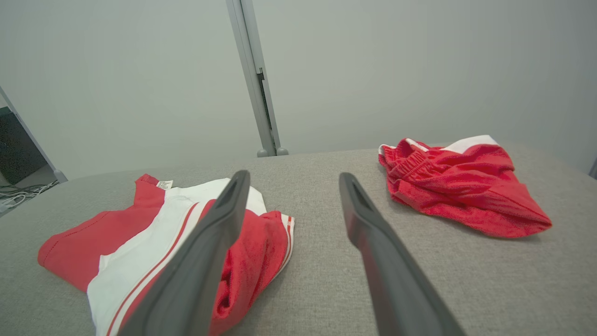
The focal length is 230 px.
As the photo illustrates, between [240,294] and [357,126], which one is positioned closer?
[240,294]

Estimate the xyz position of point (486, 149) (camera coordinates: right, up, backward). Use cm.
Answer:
(24.3, 2.2, -28.6)

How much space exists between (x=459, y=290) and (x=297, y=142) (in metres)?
0.616

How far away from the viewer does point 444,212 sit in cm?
23.7

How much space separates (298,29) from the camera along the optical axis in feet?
1.922

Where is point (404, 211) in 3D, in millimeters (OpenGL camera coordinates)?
(124, -52, -262)

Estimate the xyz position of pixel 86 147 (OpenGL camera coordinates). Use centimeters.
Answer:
(-83.7, 7.6, -88.3)

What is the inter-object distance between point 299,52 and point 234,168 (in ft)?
1.249

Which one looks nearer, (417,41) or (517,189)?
(517,189)

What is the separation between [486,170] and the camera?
0.264 meters

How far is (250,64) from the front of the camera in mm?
651

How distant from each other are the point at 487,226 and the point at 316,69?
54.3cm

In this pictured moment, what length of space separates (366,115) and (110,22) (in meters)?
0.795

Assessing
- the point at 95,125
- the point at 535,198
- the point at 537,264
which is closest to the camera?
the point at 537,264

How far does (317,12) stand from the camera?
0.561 metres

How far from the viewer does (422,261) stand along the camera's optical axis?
0.207 metres

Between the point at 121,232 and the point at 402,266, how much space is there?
0.325m

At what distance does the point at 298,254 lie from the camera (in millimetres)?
231

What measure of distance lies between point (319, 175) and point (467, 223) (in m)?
0.194

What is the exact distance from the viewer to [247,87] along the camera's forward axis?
0.683 m

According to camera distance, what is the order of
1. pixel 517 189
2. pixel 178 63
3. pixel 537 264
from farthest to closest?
pixel 178 63 > pixel 517 189 > pixel 537 264

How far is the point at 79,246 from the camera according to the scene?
0.260 metres
